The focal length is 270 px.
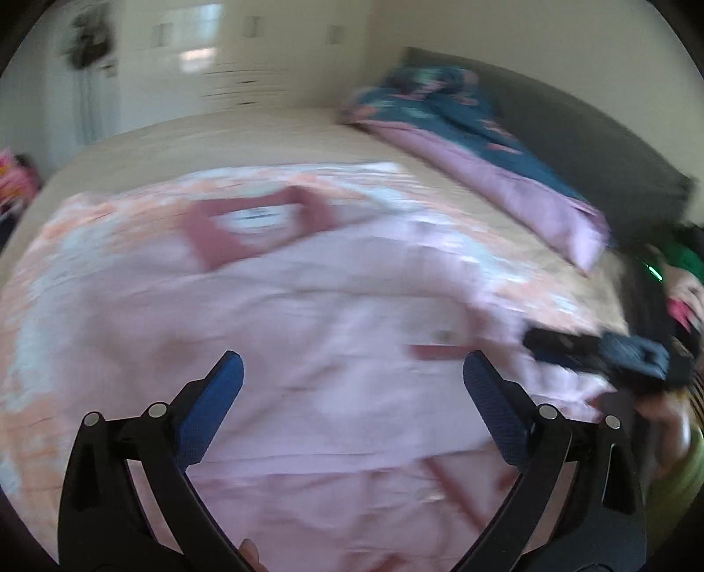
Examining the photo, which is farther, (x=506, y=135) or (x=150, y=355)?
(x=506, y=135)

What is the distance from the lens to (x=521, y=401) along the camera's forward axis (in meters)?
0.068

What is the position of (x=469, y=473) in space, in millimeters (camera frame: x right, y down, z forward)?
(98, 161, 167)

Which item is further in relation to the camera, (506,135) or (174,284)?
(506,135)

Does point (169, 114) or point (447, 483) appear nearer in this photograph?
point (447, 483)

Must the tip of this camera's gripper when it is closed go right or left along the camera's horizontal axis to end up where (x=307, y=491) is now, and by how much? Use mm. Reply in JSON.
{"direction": "left", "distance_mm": 31}

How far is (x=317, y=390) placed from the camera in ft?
0.708

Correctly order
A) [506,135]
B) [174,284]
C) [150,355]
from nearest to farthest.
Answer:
[150,355]
[174,284]
[506,135]

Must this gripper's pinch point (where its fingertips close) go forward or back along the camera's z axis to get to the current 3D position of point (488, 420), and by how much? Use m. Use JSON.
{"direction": "back", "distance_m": 0.053}

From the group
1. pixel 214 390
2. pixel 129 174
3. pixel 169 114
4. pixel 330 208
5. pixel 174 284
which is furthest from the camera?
pixel 169 114

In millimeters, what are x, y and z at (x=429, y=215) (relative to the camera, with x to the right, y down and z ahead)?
(125, -104, 416)

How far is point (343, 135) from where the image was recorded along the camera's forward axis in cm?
98.8

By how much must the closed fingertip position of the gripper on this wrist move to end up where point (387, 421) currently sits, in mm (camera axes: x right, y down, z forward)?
(30, 83, 72)

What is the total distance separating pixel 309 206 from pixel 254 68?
2.278m

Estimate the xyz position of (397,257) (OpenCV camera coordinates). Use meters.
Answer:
(0.056, -0.028, 0.327)

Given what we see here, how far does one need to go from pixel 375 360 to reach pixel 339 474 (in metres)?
0.110

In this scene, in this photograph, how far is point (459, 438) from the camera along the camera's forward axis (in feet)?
0.635

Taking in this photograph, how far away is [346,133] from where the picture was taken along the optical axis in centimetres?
102.0

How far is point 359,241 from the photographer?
1.087 feet

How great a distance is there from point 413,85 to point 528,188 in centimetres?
78.0

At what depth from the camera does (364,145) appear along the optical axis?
902 millimetres

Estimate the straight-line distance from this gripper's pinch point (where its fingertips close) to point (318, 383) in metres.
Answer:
0.109

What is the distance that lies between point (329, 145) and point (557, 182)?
30.51 inches

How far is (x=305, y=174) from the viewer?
55.6 centimetres

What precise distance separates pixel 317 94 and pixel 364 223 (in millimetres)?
2555

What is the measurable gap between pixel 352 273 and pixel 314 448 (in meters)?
0.179

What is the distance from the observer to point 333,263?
295mm
